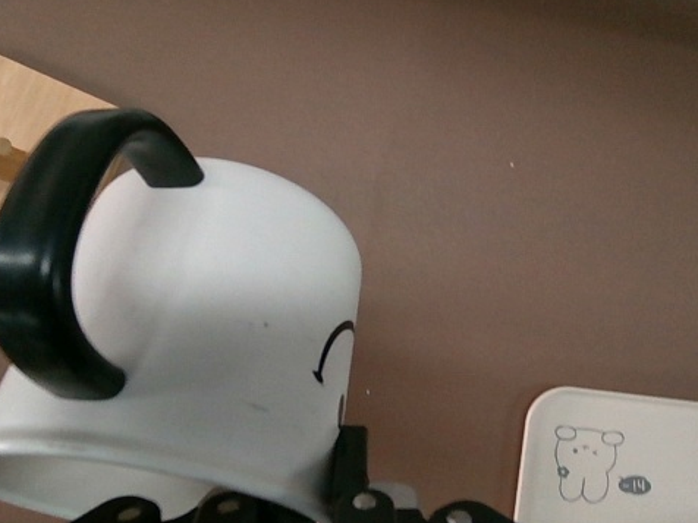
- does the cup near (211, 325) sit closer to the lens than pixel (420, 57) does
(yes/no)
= yes
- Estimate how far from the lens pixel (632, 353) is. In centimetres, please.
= 47.9
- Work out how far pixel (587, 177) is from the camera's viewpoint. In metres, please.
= 0.480
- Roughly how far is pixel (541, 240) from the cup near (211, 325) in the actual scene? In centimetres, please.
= 40.0
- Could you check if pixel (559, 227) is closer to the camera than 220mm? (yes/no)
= no
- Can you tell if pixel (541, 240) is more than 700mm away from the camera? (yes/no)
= no
